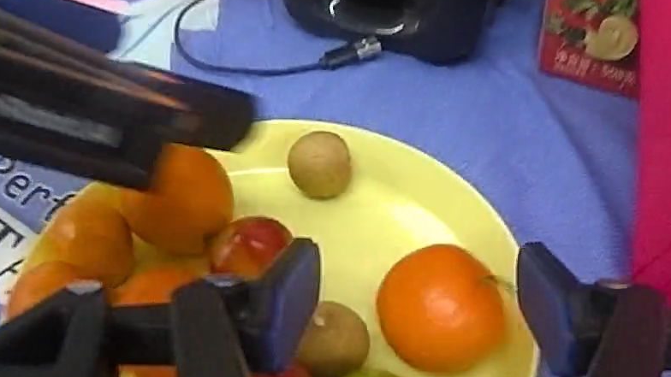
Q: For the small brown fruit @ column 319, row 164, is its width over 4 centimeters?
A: No
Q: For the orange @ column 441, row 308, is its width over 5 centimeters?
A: No
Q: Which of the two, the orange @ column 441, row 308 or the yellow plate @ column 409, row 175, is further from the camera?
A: The more distant is the yellow plate.
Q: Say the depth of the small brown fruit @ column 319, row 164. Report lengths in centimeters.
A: Maybe 24.3 centimeters.
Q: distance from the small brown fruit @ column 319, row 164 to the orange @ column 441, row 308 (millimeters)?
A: Estimated: 86 millimeters.
